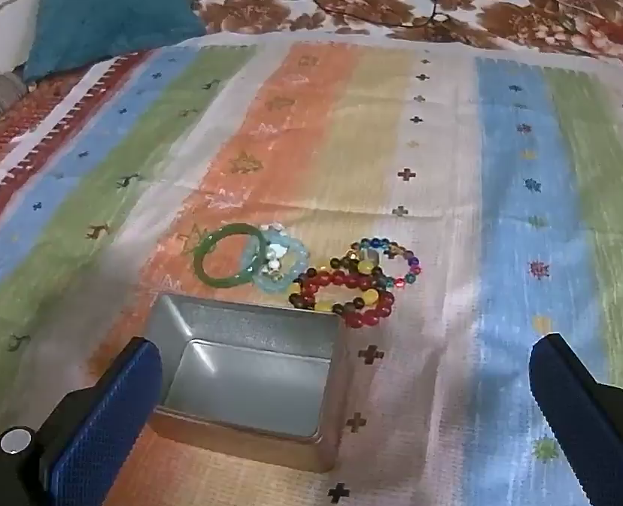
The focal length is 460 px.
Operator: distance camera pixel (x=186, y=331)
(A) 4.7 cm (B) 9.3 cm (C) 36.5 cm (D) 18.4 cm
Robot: C
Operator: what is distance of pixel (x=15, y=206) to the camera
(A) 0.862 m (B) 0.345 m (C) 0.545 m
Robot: C
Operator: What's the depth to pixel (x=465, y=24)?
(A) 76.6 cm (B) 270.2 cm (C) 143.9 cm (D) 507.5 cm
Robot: A
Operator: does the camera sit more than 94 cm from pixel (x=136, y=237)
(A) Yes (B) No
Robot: B
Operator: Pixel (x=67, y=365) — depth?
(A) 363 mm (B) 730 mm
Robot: A
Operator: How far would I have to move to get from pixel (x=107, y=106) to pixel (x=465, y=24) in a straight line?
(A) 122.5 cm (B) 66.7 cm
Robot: B
